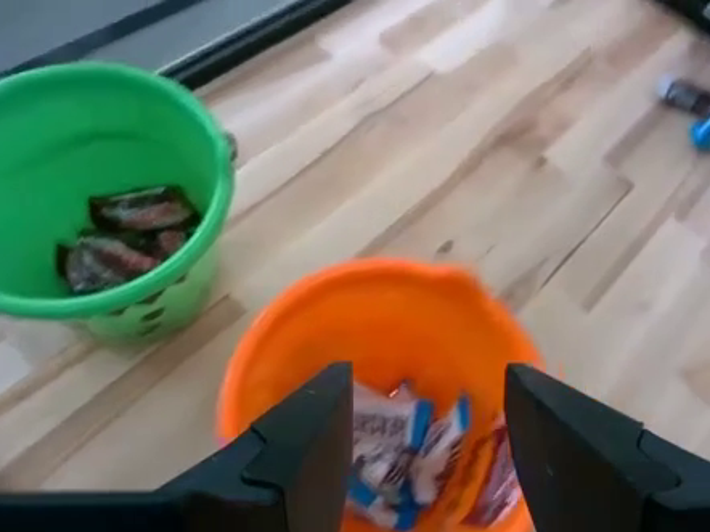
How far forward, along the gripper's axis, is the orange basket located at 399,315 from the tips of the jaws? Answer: About 19.9 centimeters
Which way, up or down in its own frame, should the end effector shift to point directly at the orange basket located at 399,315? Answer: Down
